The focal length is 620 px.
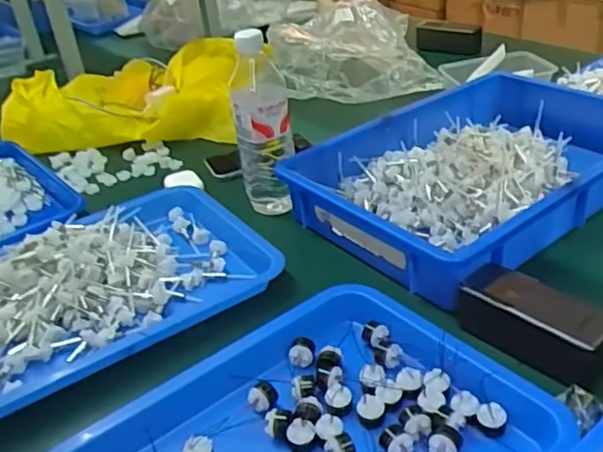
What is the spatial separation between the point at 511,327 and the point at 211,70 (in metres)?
0.879

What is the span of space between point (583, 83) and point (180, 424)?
0.766 metres

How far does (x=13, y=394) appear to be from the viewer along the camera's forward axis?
0.555 metres

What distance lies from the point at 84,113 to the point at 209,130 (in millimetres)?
208

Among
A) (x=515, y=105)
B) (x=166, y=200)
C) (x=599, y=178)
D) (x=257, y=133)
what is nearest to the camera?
(x=599, y=178)

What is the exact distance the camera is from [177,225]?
79.8cm

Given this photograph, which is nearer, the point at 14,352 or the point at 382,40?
the point at 14,352

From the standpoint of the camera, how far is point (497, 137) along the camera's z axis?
81.2 cm

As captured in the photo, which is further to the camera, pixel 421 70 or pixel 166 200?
pixel 421 70

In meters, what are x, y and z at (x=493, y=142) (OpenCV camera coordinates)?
(0.249, -0.108, 0.801)

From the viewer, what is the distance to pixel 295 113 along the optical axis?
3.560ft

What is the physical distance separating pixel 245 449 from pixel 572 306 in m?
0.297

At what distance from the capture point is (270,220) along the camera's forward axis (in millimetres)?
833

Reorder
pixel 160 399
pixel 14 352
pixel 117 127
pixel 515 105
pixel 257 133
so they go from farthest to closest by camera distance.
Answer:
pixel 117 127, pixel 515 105, pixel 257 133, pixel 14 352, pixel 160 399

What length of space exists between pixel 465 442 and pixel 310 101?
2.528 ft

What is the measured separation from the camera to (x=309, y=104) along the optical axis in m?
1.115

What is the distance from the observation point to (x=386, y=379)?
51.8cm

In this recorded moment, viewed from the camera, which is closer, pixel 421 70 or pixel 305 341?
pixel 305 341

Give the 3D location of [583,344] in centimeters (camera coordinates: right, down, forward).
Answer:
(22.3, 9.4, 48.8)

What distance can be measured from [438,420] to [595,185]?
1.161 ft

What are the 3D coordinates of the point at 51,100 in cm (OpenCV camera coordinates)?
(-44.1, -22.2, 111.3)

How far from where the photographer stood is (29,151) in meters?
1.144

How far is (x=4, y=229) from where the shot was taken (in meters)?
0.856
